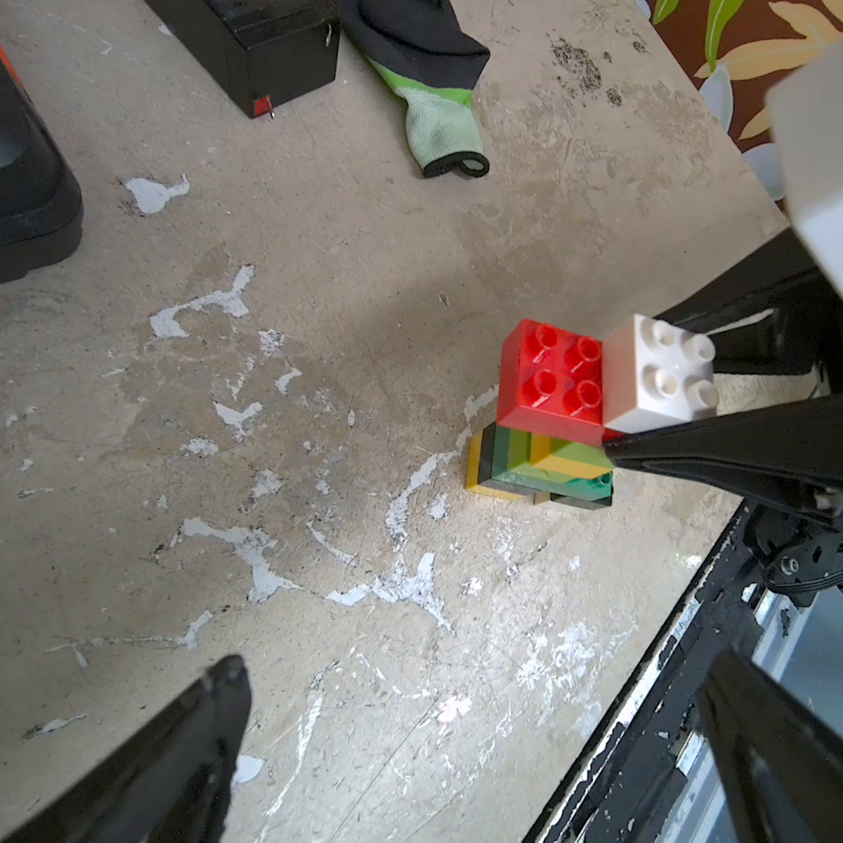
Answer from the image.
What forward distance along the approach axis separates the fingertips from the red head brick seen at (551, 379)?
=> 0.085m
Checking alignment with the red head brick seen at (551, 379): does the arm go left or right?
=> right
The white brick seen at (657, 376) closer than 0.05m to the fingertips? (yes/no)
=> no
